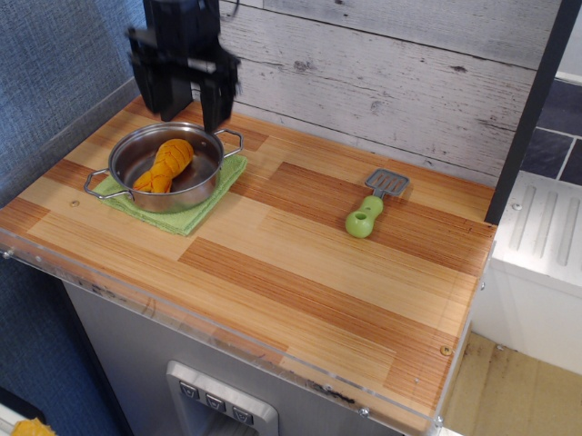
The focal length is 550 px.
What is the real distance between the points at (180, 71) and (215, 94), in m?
0.039
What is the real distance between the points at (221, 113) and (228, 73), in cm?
4.8
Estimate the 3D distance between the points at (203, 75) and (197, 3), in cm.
5.2
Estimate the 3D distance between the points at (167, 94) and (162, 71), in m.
0.035
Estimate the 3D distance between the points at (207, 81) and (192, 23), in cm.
4.2
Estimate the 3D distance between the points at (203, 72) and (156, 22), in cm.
4.9
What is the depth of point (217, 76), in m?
0.414
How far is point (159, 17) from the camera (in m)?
0.399
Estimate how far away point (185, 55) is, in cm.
40.9
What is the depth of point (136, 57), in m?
0.434
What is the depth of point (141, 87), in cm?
44.9
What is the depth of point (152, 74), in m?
0.445
